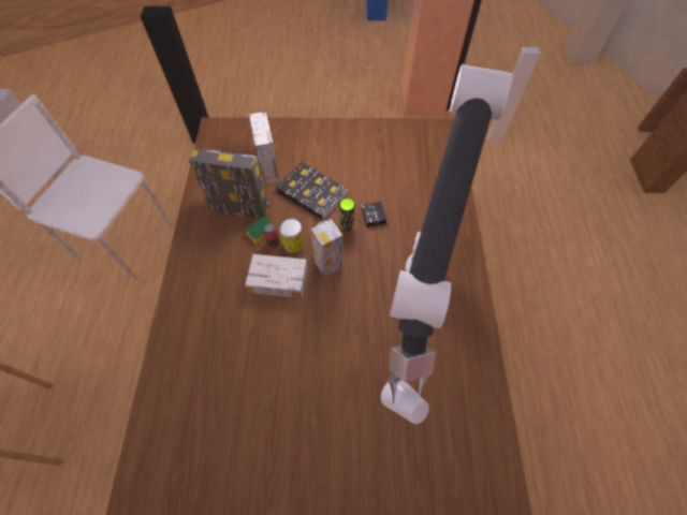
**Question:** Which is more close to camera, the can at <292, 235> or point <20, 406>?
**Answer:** The can at <292, 235>

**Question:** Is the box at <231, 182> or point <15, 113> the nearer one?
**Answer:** The box at <231, 182>

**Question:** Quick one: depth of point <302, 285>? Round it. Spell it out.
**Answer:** One hundred forty centimetres

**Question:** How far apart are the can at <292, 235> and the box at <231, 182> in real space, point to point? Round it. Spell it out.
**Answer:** Twenty-seven centimetres

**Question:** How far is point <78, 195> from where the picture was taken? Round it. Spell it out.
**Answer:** Two hundred seventeen centimetres

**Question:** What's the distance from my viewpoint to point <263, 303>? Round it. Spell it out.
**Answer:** One hundred forty-two centimetres

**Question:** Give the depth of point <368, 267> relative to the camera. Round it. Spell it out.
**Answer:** One hundred forty-eight centimetres

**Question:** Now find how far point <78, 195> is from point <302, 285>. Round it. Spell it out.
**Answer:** One hundred forty-eight centimetres

